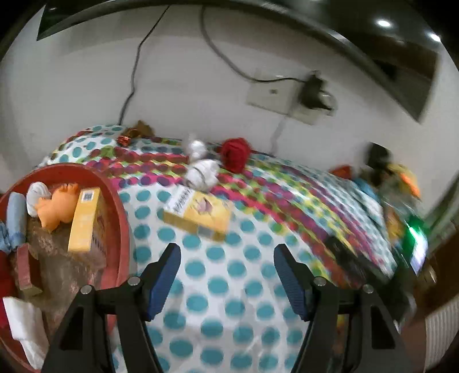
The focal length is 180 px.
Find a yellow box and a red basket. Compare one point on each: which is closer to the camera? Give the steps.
Yellow box: at (198, 215), depth ≈ 22.0 cm
Red basket: at (120, 218), depth ≈ 17.6 cm
Comparison: 17.6 < 22.0
Closer: red basket
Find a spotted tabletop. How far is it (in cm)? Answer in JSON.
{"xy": [229, 287], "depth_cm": 19.2}
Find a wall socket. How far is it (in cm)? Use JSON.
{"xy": [275, 97], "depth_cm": 32.3}
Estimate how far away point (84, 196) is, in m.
0.164
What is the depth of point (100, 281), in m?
0.150
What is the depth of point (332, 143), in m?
0.399
